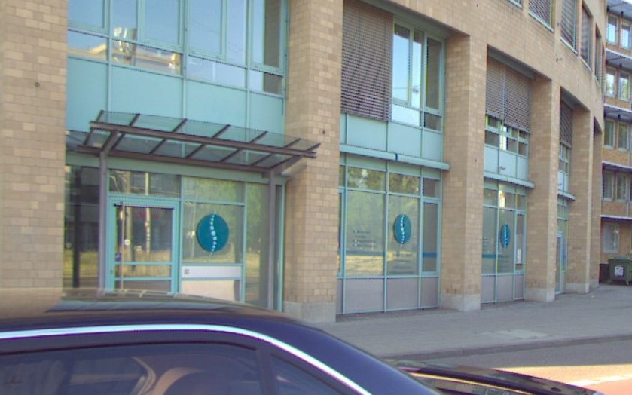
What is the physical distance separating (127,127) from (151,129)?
405mm

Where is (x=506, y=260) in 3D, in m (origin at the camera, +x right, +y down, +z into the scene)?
(6.20, 1.95, 23.66)

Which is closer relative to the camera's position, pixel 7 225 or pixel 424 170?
pixel 7 225

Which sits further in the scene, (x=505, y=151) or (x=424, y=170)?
(x=505, y=151)

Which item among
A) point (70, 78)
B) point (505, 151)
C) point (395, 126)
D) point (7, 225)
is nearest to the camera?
point (7, 225)

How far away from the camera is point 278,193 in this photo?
1543 centimetres

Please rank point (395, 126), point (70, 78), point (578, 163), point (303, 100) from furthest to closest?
point (578, 163)
point (395, 126)
point (303, 100)
point (70, 78)

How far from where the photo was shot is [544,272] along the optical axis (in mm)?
22934

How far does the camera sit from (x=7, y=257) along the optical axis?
37.8 feet

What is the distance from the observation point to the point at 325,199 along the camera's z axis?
1514 cm

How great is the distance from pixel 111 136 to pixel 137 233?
382 cm

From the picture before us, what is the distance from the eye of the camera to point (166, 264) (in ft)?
47.4

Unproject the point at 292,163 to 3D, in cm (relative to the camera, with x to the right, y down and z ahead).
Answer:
(-44, -65, 1529)

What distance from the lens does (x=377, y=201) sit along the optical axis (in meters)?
17.3

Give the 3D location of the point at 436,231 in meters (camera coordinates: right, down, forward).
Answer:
(3.13, 0.84, 19.04)

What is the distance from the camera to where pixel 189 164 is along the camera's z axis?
13942 mm

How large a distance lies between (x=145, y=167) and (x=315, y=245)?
141 inches

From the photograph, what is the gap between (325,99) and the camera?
50.0 ft

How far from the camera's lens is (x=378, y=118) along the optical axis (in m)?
17.4

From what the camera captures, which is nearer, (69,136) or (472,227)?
(69,136)

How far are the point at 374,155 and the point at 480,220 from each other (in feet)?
12.5

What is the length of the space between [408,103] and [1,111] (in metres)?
9.52

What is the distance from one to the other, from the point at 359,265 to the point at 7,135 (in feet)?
26.4
